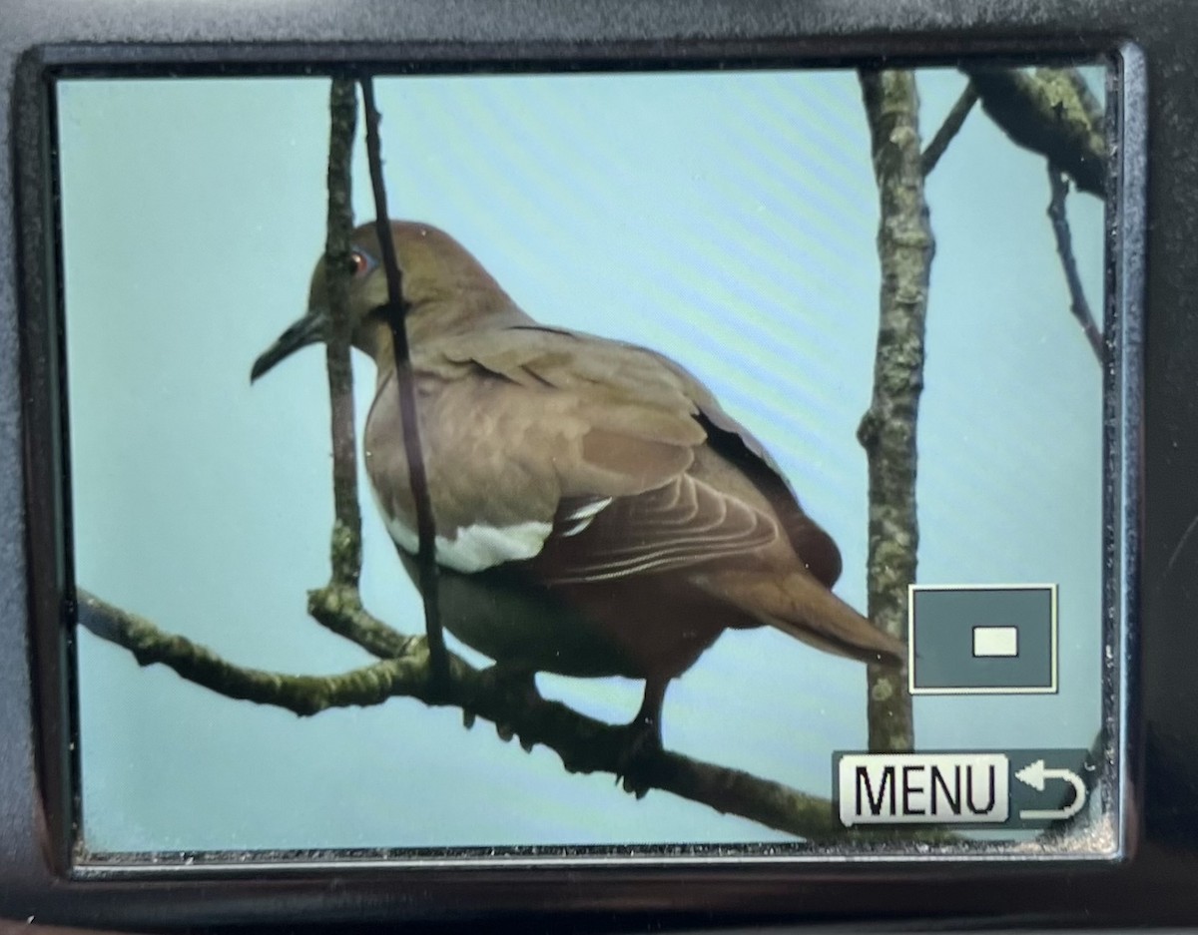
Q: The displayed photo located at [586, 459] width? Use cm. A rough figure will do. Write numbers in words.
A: six centimetres
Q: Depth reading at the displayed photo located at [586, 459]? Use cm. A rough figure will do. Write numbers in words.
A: ten centimetres
